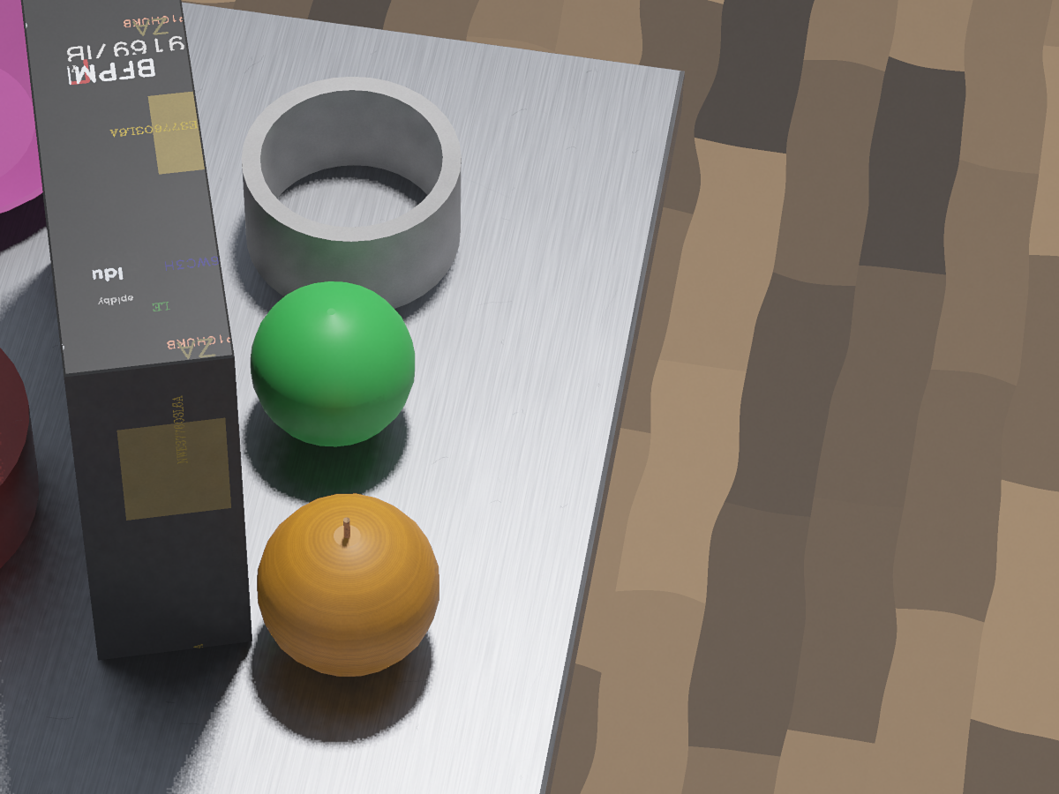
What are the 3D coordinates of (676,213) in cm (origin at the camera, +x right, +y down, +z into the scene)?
(9.4, -11.7, 244.6)

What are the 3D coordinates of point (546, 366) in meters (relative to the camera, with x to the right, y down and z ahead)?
(0.007, -0.013, 1.589)

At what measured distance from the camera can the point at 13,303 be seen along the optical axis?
1603mm

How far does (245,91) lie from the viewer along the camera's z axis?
1.680m

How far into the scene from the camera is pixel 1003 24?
8.380ft

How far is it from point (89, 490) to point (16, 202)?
239 millimetres

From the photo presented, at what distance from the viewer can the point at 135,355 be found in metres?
1.358

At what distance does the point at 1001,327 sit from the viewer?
239.4 centimetres

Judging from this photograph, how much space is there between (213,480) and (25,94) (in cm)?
32.1

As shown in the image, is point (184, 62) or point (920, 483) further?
point (920, 483)

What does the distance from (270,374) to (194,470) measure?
4.79 inches

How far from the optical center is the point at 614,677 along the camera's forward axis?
2.227 meters

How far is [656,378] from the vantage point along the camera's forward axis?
2.363 meters

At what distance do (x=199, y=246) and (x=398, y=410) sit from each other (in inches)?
6.84

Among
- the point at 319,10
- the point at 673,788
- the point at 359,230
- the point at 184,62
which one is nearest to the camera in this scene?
the point at 184,62

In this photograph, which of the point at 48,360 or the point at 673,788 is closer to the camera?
the point at 48,360

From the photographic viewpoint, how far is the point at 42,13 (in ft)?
4.785

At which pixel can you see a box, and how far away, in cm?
(140, 324), 136.6 cm
